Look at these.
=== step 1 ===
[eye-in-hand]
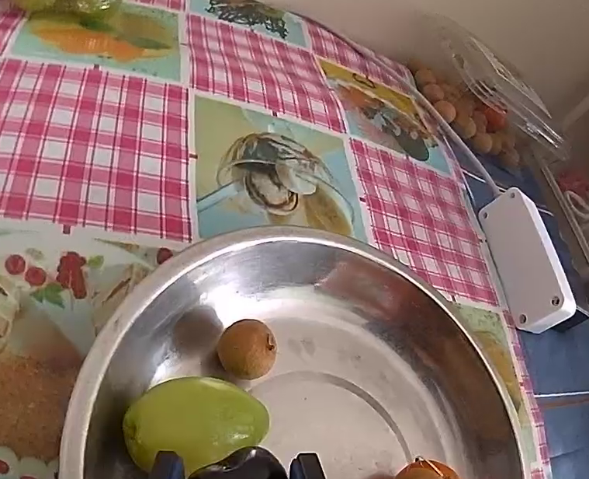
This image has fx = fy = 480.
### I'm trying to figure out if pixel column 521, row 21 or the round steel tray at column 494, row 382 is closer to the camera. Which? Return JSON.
{"answer": "round steel tray at column 494, row 382"}

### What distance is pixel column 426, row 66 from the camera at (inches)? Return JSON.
{"answer_in": 20.9}

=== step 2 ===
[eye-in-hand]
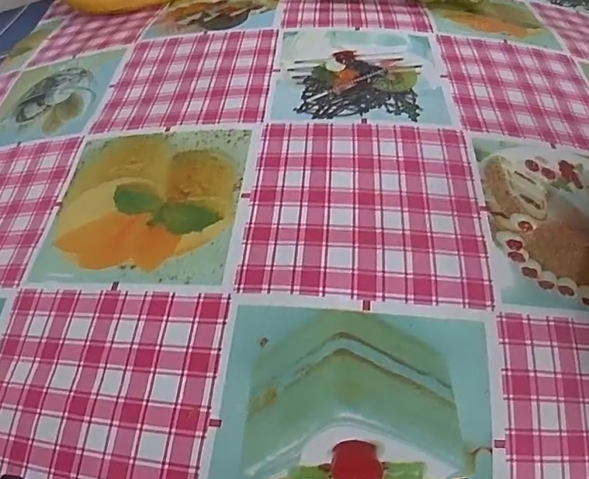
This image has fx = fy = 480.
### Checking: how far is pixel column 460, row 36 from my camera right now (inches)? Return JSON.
{"answer_in": 13.9}

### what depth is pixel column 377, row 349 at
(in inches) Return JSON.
{"answer_in": 7.8}

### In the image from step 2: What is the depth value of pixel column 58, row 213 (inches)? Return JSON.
{"answer_in": 10.4}

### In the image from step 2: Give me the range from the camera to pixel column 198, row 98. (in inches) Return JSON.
{"answer_in": 12.5}

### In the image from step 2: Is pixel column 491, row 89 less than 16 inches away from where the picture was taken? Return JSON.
{"answer": true}

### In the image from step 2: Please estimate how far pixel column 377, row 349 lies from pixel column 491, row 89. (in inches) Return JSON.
{"answer_in": 8.7}

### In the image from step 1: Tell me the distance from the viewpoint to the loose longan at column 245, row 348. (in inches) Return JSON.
{"answer_in": 7.5}

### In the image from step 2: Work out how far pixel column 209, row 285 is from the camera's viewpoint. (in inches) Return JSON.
{"answer_in": 8.8}

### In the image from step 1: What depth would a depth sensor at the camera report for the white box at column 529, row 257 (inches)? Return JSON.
{"answer_in": 14.0}

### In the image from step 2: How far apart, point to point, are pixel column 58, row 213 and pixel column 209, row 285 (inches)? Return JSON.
{"answer_in": 4.6}

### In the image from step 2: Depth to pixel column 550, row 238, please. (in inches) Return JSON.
{"answer_in": 9.1}

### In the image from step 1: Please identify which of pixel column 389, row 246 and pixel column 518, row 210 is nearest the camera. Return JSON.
{"answer": "pixel column 389, row 246"}

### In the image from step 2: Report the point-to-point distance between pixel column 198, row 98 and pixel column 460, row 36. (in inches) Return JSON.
{"answer_in": 8.5}

